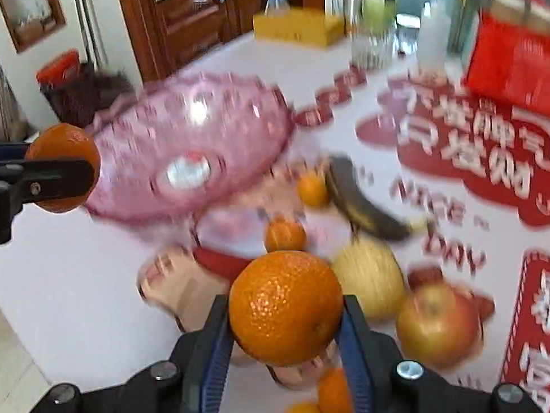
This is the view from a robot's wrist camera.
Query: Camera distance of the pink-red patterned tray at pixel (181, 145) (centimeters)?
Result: I'd say 45.2 cm.
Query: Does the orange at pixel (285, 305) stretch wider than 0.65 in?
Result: Yes.
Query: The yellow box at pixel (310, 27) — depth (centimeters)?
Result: It's roughly 62.5 cm from the lens.
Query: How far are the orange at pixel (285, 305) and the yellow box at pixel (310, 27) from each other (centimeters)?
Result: Close to 66.4 cm.
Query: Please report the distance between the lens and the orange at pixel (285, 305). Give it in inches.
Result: It's about 3.9 in away.
